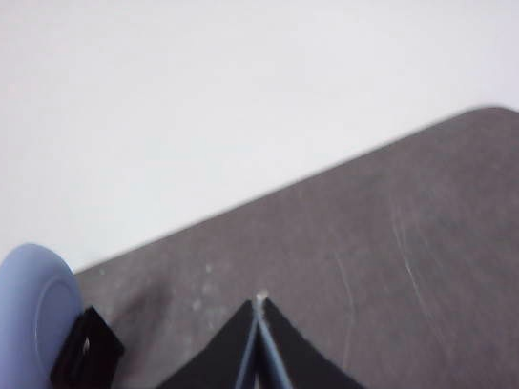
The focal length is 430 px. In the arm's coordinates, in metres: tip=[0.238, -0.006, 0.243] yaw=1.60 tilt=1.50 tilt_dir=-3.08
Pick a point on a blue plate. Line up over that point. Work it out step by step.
Blue plate: at (28, 323)
Going straight down, the gripper lands: below the picture
Gap right in the picture ≈ -0.266 m
Gap up in the picture ≈ 0.219 m
Picture right, in the arm's axes = (cos(yaw), sin(yaw)) = (cos(1.60), sin(1.60)) = (-0.029, 1.000)
Picture up, in the arm's axes = (-sin(yaw), cos(yaw)) = (-1.000, -0.029)
Move = gap right × picture right + gap up × picture up = -0.266 × (-0.029, 1.000) + 0.219 × (-1.000, -0.029) = (-0.211, -0.272) m
New position = tip + move = (0.238, -0.006) + (-0.211, -0.272) = (0.027, -0.278) m
Distance to move = √((-0.211)² + (-0.272)²) = 0.344 m
Lined up before the move (within 0.02 m)? 0.344 ≥ 0.02, so no
